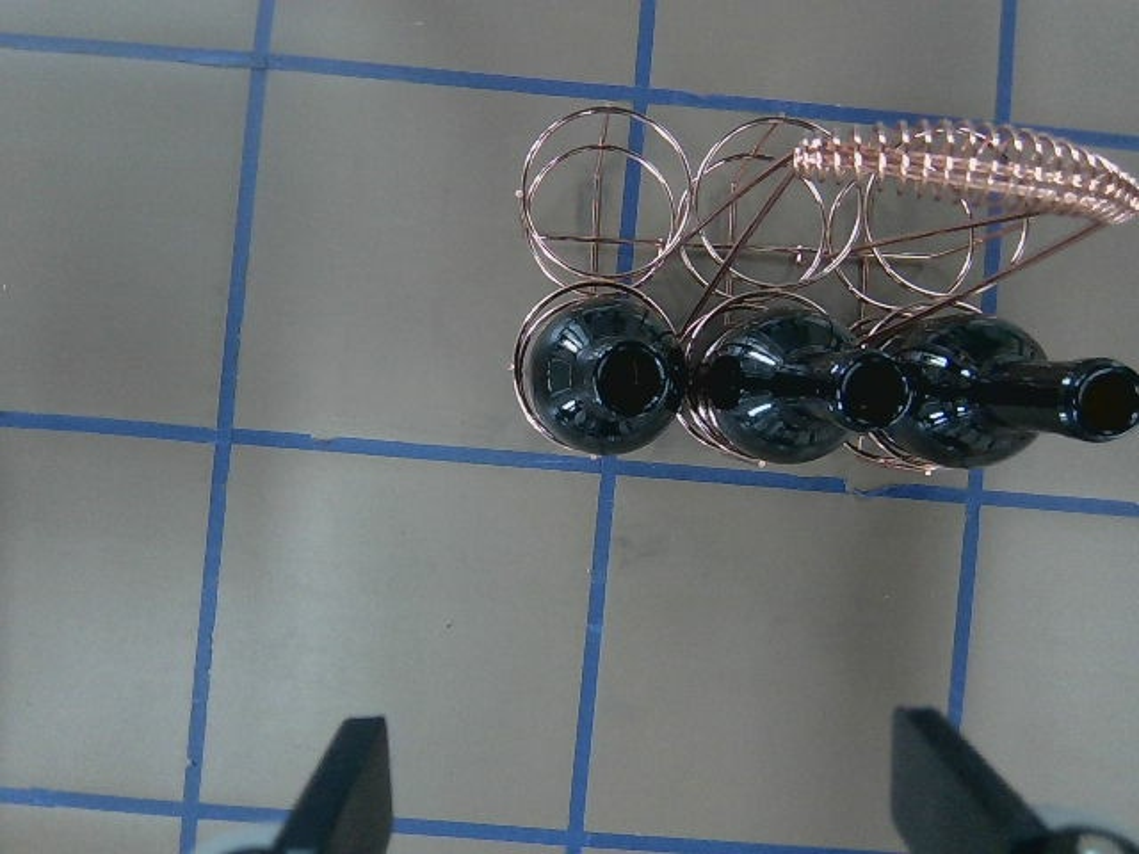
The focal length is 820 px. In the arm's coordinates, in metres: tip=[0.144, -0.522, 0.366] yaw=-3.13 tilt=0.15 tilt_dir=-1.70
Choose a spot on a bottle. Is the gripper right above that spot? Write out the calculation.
Bottle: pixel (990, 390)
Where the gripper would land: (583, 549)
Gap right in the image: about 0.162 m
Gap up in the image: about 0.080 m
Image right, in the arm's axes = (cos(yaw), sin(yaw)) = (cos(-3.13), sin(-3.13)) = (-1.000, -0.012)
Image up, in the arm's axes = (-sin(yaw), cos(yaw)) = (0.012, -1.000)
Move = gap right * image right + gap up * image up = 0.162 * (-1.000, -0.012) + 0.080 * (0.012, -1.000) = (-0.161, -0.082) m
Goal = tip + move = (0.144, -0.522) + (-0.161, -0.082) = (-0.017, -0.604) m
Length of the move = sqrt((-0.161)^2 + (-0.082)^2) = 0.181 m
Lined up (within 0.02 m)? 0.181 >= 0.02, so no
